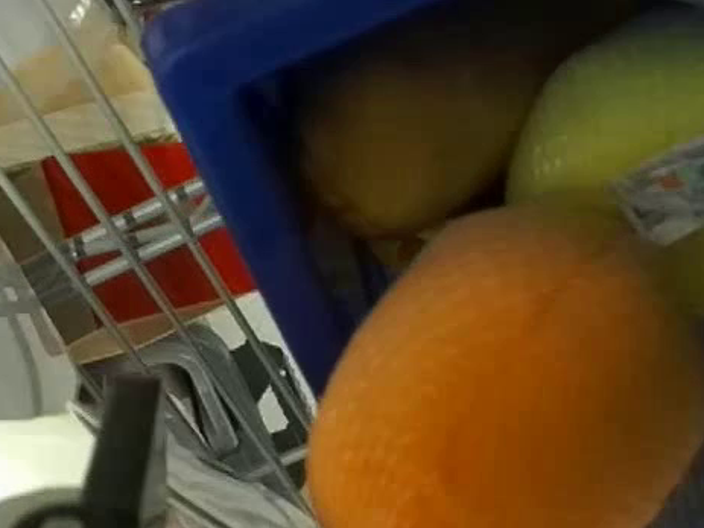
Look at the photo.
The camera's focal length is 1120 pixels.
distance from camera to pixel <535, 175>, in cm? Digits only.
22.1
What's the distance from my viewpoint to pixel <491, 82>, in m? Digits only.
0.224
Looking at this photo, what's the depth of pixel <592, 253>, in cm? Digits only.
19.2
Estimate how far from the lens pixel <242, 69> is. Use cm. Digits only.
18.4
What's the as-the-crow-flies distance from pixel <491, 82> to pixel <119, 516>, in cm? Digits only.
13.6
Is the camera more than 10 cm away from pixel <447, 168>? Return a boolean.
true
